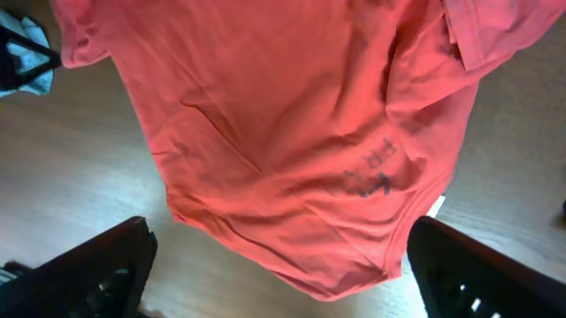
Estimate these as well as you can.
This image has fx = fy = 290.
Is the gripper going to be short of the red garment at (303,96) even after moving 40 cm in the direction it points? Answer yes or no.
No
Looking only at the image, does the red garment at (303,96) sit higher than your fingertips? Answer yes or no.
Yes
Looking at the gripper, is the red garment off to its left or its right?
Right
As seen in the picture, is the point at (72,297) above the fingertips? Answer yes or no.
No
